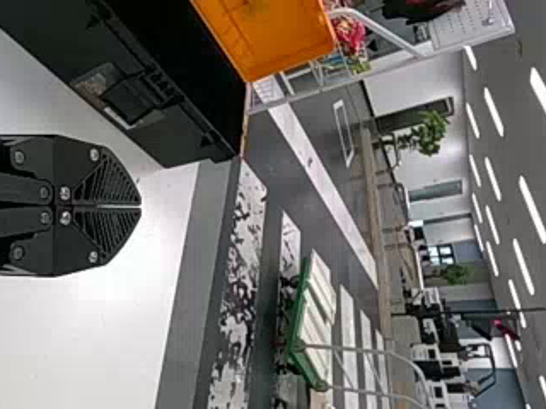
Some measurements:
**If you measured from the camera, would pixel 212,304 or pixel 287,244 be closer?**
Should be pixel 212,304.

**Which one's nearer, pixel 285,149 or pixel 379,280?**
That would be pixel 285,149.

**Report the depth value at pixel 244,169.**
2.70 metres or so.

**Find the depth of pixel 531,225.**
I'd estimate 6.84 metres.

